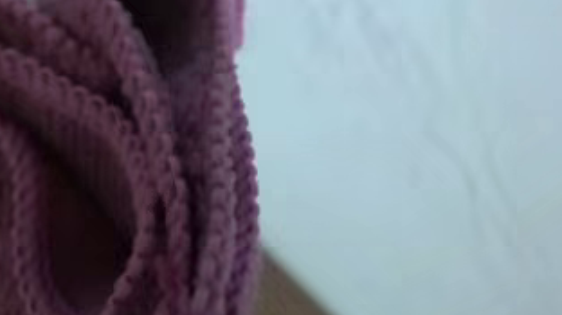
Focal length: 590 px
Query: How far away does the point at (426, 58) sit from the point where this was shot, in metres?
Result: 0.320 m
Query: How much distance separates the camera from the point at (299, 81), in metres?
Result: 0.337 m
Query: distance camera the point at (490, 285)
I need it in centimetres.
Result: 46.2 cm
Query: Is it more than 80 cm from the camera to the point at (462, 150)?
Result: no
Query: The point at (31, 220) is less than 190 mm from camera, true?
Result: yes
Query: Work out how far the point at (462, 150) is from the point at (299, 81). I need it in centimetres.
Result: 10.5 cm
